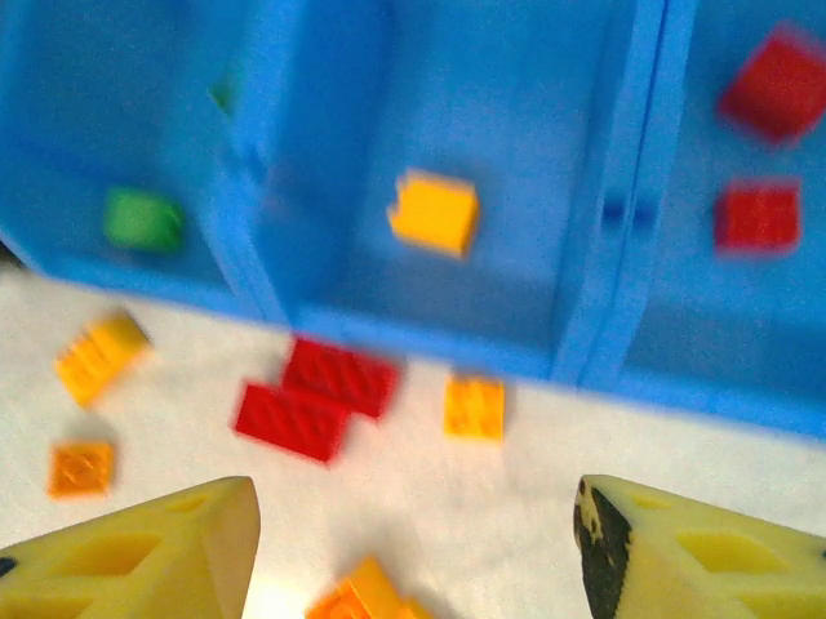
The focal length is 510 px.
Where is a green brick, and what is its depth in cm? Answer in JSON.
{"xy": [145, 222], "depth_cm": 31.2}
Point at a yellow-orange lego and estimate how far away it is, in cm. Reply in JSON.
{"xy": [474, 402], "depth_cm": 27.3}
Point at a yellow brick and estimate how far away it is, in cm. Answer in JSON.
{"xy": [365, 593], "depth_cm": 25.6}
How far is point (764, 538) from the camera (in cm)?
6.6
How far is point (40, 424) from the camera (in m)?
0.349
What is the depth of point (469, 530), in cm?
28.4
